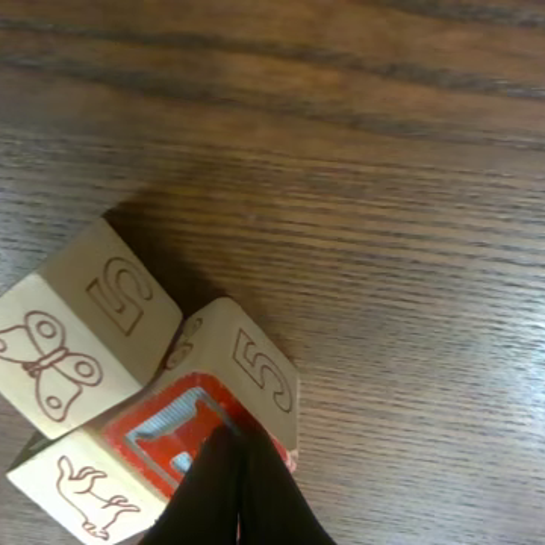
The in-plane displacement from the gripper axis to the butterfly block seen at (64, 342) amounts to 0.032 metres left and 0.021 metres up.
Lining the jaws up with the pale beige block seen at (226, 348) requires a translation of 0.002 metres left and 0.014 metres up.
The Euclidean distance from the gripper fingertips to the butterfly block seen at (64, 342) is 0.039 metres.
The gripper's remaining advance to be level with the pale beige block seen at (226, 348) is 0.014 metres.
